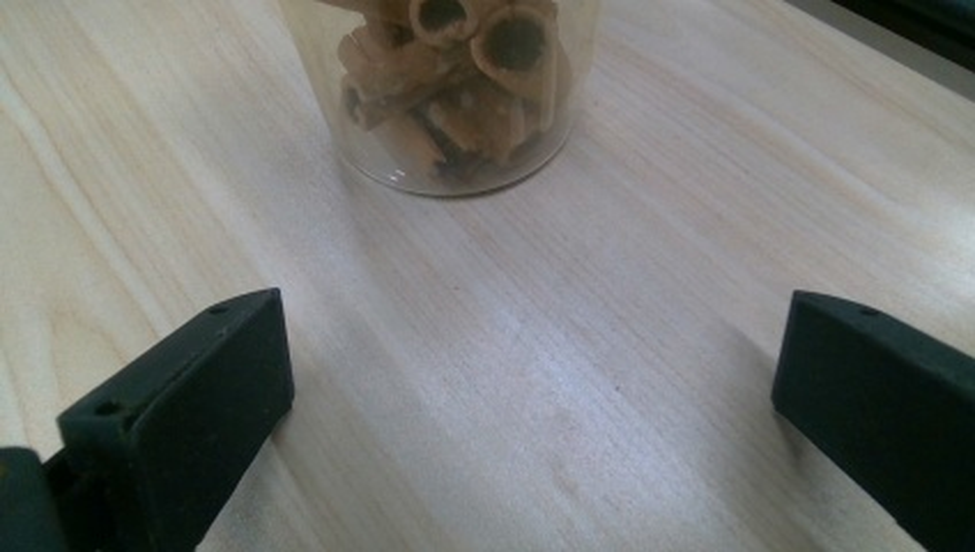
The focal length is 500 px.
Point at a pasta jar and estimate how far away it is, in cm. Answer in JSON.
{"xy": [444, 77], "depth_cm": 9.4}
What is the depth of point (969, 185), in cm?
12.0
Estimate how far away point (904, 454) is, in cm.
6.4
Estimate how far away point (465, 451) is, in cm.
9.2
